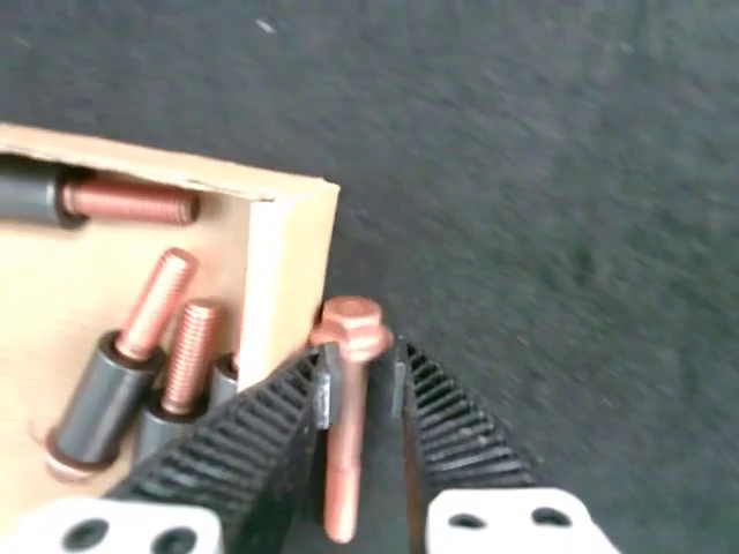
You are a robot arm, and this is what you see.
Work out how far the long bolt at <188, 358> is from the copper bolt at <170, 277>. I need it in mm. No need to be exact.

24

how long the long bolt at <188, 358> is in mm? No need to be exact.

34

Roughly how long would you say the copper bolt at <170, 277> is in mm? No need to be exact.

34

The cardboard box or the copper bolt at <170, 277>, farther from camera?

copper bolt

